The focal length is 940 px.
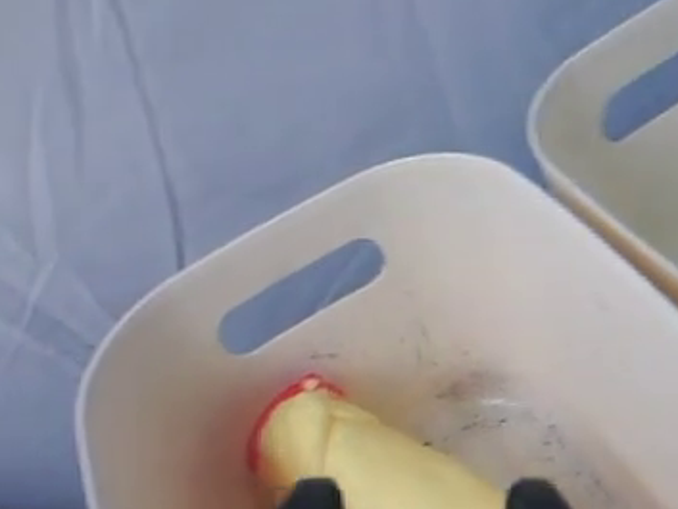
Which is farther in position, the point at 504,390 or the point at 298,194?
the point at 298,194

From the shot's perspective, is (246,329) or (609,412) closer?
(609,412)

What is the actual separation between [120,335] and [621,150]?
0.765 feet

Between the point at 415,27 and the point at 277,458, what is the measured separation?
282 mm

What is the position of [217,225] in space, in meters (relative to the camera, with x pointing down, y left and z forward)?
(-0.017, 0.072, 0.574)

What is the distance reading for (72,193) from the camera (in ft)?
1.74

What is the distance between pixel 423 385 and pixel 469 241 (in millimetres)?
91

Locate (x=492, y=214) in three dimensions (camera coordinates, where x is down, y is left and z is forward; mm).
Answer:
(-16, -60, 369)

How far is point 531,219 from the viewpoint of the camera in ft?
1.14

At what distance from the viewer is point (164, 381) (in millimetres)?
370

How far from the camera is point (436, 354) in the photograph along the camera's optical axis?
0.44 meters

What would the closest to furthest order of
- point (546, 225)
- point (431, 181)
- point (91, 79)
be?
point (546, 225), point (431, 181), point (91, 79)

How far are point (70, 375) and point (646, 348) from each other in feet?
1.37

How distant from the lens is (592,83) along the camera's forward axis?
40.2 cm

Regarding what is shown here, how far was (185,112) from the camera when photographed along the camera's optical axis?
0.53 m

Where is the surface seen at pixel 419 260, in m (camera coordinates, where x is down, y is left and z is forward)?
(0.002, -0.035, 0.407)

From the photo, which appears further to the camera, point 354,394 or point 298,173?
point 298,173

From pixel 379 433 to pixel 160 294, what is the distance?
0.10 meters

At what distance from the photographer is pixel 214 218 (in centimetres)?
56.9

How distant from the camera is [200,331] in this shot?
1.265ft

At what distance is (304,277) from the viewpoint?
419 millimetres

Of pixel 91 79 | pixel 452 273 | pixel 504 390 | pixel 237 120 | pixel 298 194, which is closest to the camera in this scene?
pixel 452 273

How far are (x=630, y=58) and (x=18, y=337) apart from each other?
386mm
